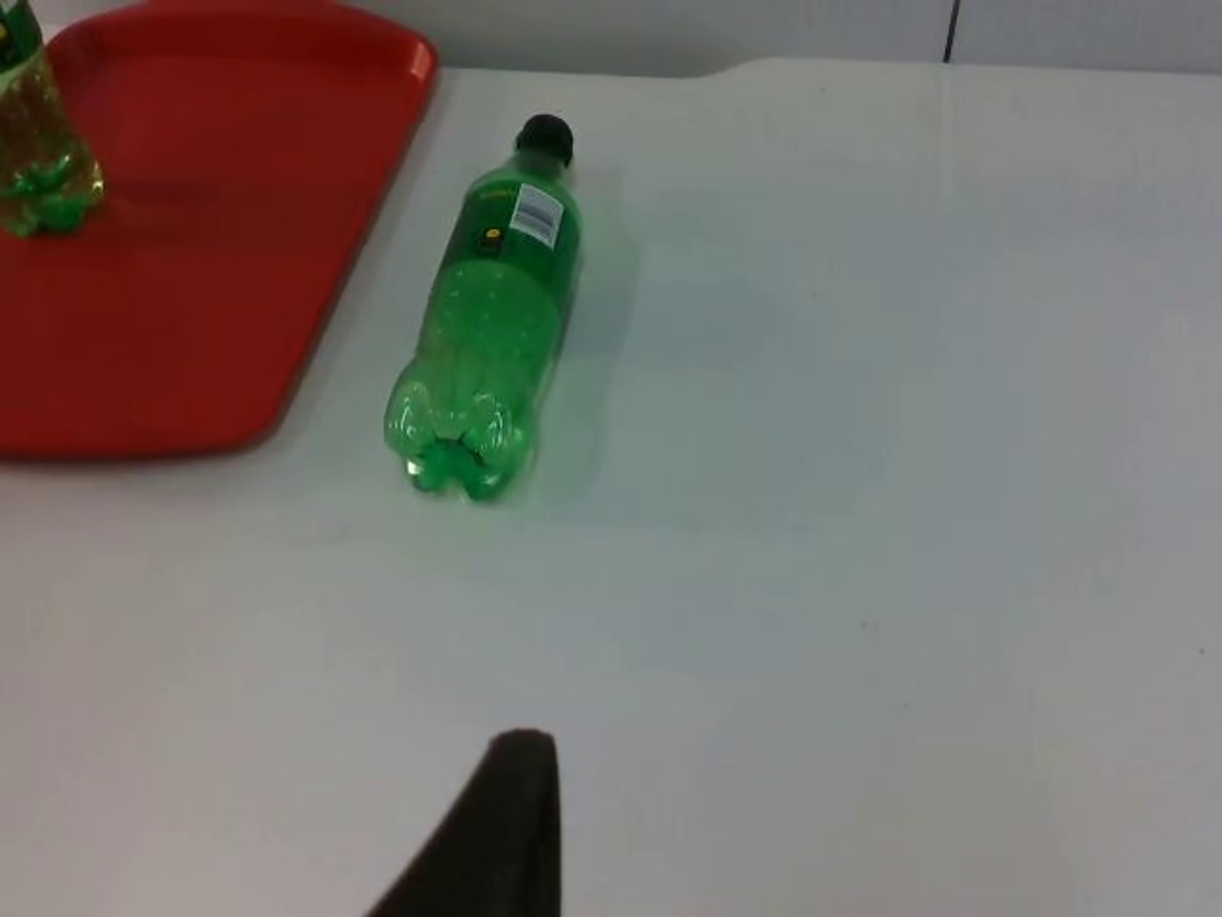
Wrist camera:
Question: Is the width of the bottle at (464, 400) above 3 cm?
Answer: yes

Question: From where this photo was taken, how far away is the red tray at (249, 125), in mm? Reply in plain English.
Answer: The camera is separated from the red tray at (249, 125) by 699 mm.

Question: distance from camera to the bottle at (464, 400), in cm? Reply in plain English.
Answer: The bottle at (464, 400) lies at roughly 48.3 cm from the camera.

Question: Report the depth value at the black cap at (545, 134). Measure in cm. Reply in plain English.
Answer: The black cap at (545, 134) lies at roughly 62.3 cm from the camera.

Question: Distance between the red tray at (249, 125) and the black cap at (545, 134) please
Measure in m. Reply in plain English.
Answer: Straight-line distance, the red tray at (249, 125) to the black cap at (545, 134): 0.198 m.

